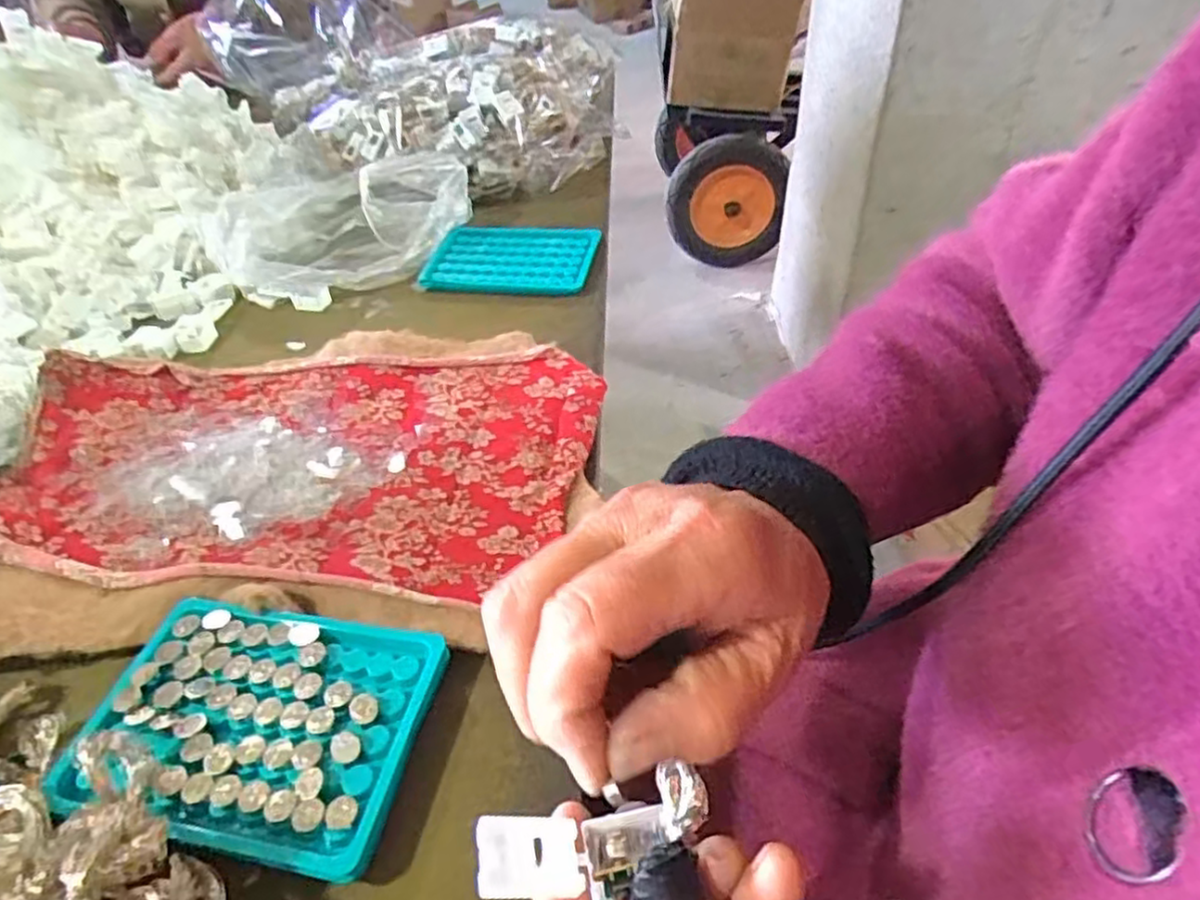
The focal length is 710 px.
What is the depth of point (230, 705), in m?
0.281
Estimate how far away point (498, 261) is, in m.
0.574
